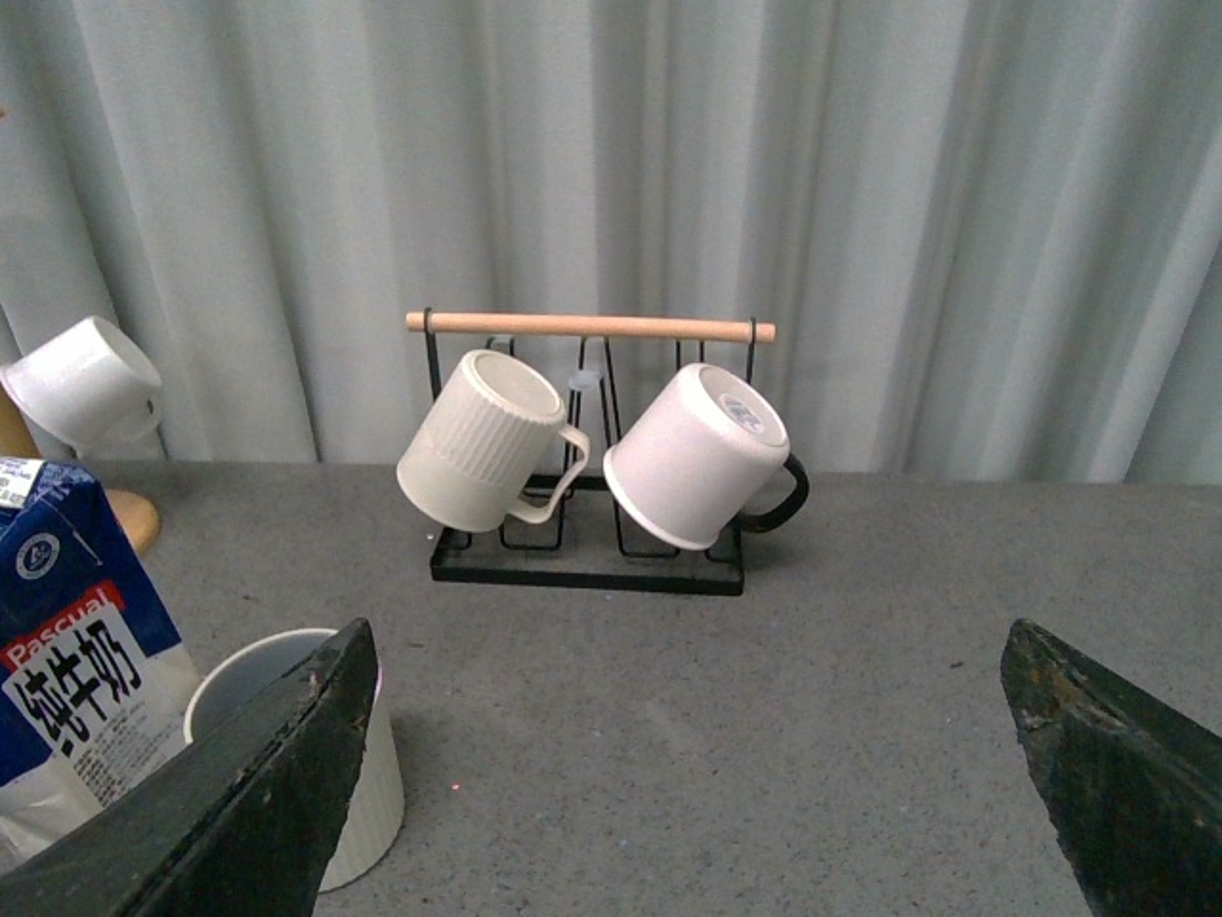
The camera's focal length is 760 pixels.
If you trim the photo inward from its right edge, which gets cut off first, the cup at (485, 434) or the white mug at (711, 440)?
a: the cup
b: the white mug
b
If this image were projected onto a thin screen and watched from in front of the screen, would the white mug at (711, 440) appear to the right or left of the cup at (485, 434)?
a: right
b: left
a
